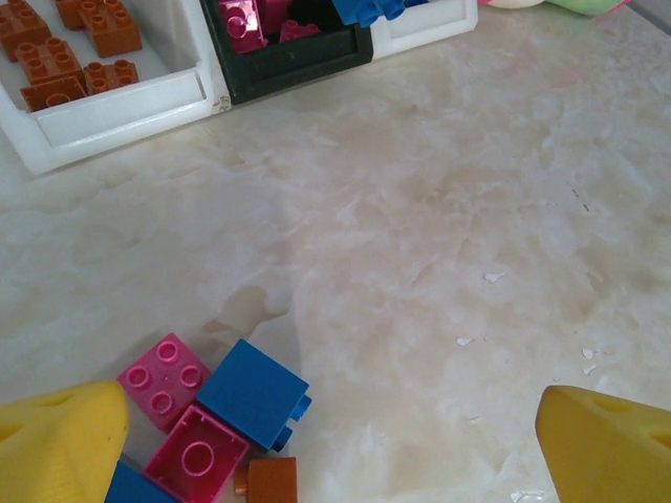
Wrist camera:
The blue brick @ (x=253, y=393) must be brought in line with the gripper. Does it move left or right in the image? right
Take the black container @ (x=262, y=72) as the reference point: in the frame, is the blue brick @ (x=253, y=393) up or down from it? down
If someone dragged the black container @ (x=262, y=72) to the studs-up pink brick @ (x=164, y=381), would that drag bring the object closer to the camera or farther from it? closer
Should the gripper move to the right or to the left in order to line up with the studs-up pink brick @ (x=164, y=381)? left
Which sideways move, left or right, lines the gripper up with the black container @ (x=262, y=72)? left
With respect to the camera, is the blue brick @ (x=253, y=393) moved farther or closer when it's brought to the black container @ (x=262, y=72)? farther
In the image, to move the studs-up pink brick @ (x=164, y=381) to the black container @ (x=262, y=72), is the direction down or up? up
